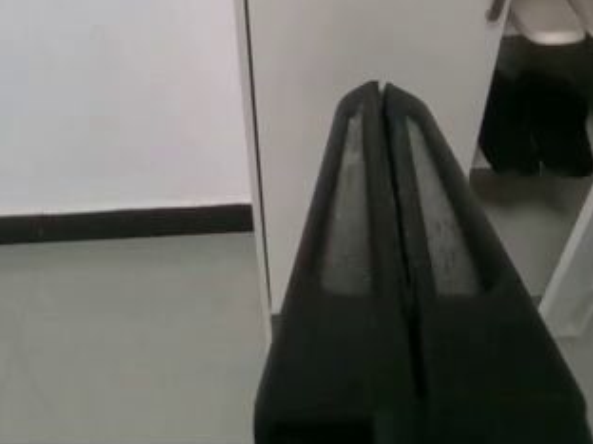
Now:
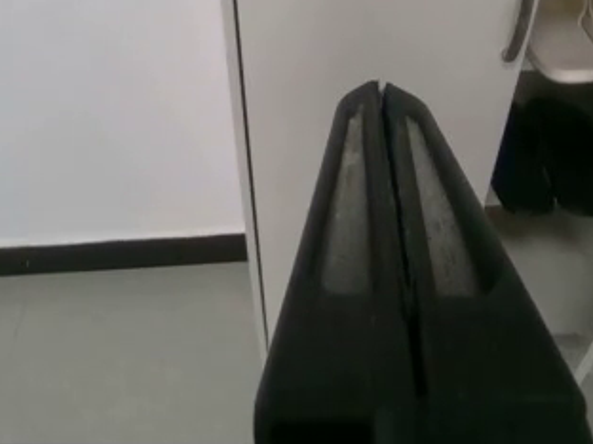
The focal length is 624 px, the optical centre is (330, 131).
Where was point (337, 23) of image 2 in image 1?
out of view
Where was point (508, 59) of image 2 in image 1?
[490, 19]
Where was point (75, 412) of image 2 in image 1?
[89, 368]
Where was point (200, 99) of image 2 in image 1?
[208, 70]
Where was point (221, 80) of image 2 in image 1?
[227, 52]
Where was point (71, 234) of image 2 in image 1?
[84, 202]
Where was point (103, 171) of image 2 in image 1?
[115, 140]
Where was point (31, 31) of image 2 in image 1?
[50, 3]
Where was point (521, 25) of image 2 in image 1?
out of view
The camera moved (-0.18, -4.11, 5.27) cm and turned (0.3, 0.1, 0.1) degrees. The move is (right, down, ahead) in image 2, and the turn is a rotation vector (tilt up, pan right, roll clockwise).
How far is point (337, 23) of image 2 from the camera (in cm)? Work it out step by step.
Match in image 1: out of view, so can't triangulate
Depth by eye ≈ 48.6 cm
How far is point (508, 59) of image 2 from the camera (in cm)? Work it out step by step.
Match in image 1: (490, 19)
Lens distortion: small
Corrected for the turn = (490, 19) rotated by (-0.3, -0.1, -0.1) degrees = (488, 22)
Parallax in y = 22 − 59 = -37 px
Pixels from centre = 22 − 131 = -109 px
Depth = (focal length × move down − pixels from centre × move ahead) / parallax = (624 × (-4.11) − (-109) × 5.27) / (-37) = (-2564.64 − (-574.43)) / (-37) = -1990.21 / (-37) = 53.8 cm
